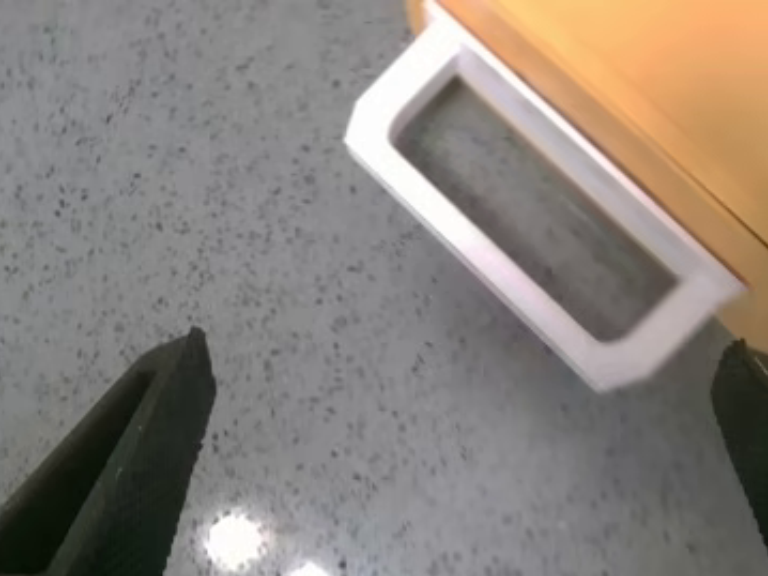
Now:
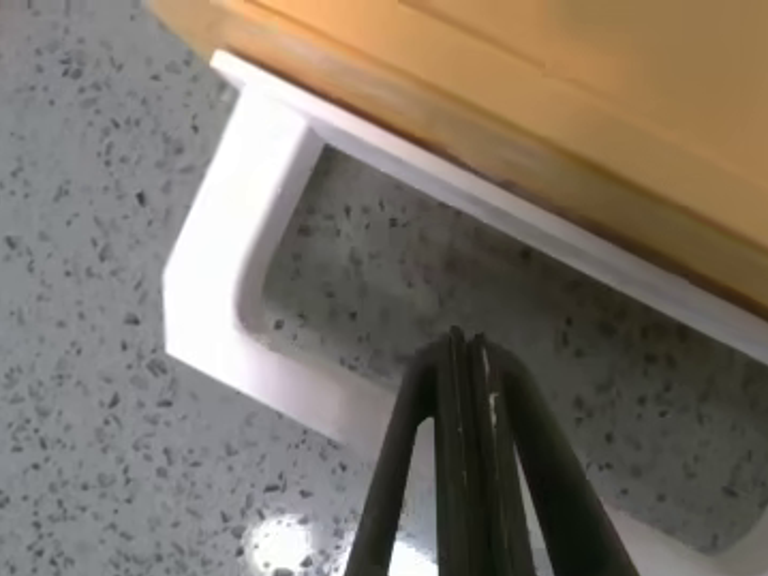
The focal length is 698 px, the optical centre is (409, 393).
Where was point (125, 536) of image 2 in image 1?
[252, 273]
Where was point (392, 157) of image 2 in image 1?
[492, 75]
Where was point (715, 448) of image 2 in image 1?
[616, 320]
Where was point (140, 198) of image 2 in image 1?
[335, 83]
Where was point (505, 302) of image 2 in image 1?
[522, 203]
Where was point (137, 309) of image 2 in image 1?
[310, 144]
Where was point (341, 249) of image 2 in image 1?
[439, 146]
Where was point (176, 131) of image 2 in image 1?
[368, 55]
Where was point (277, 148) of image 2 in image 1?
[435, 59]
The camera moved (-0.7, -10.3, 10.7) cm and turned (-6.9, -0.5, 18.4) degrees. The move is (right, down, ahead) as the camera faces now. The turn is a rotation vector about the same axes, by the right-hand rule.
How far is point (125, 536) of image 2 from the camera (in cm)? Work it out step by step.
Match in image 1: (252, 273)
Lens distortion: small
Corrected for the turn = (252, 273) rotated by (6.9, 0.5, -18.4) degrees = (211, 243)
Disparity in y = 243 − 536 = -293 px
Pixels from centre = 243 − 393 = -150 px
Depth = (focal length × move down − pixels from centre × move ahead) / disparity = (698 × (-10.3) − (-150) × 10.7) / (-293) = (-7189.4 − (-1605)) / (-293) = -5584.4 / (-293) = 19.1 cm
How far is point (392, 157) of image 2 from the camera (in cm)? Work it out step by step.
Match in image 1: (492, 75)
Lens distortion: small
Corrected for the turn = (492, 75) rotated by (6.9, 0.5, -18.4) degrees = (378, -44)
Disparity in y = -44 − 157 = -201 px
Pixels from centre = -44 − 393 = -437 px
Depth = (focal length × move down − pixels from centre × move ahead) / disparity = (698 × (-10.3) − (-437) × 10.7) / (-201) = (-7189.4 − (-4675.9)) / (-201) = -2513.5 / (-201) = 12.5 cm
